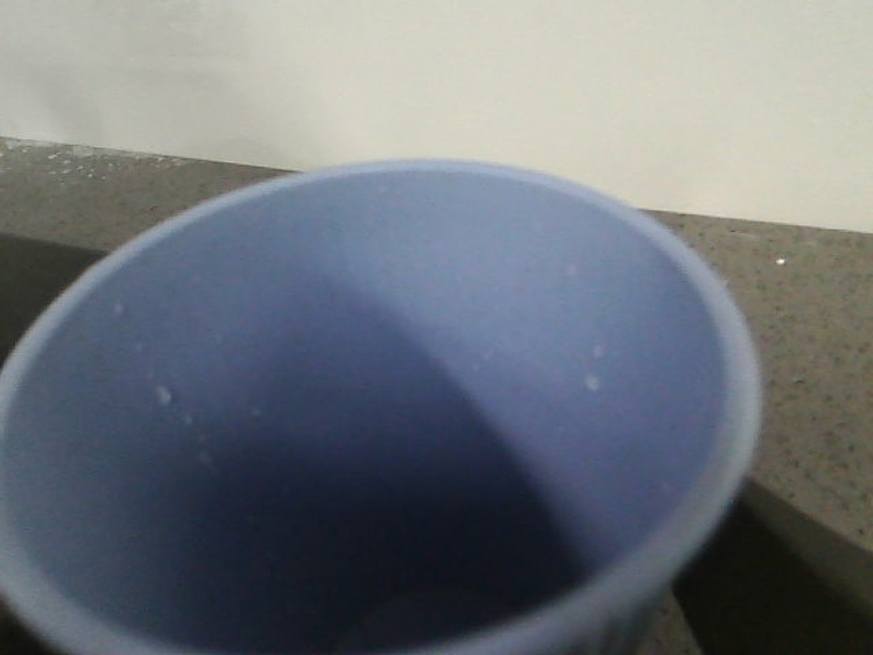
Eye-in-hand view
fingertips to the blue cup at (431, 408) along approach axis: 12 mm
